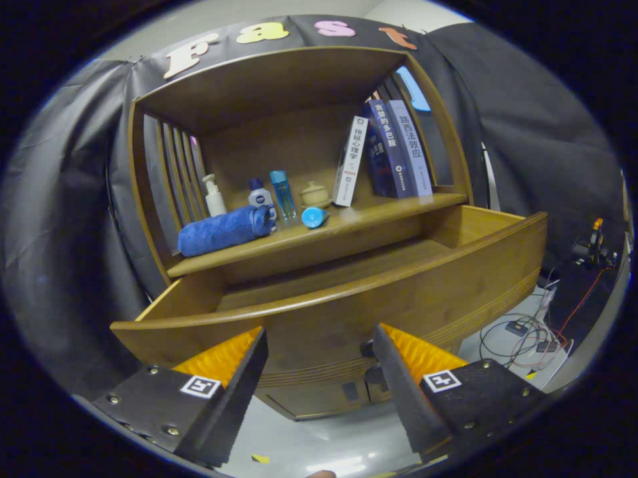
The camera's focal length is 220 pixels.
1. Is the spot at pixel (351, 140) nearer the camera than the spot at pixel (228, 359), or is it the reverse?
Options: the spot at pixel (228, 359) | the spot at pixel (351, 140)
the spot at pixel (228, 359)
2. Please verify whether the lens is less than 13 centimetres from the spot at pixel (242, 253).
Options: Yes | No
No
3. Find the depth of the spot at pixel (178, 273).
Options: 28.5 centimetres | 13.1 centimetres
28.5 centimetres
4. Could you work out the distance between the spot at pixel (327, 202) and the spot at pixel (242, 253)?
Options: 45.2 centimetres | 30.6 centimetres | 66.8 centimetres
30.6 centimetres
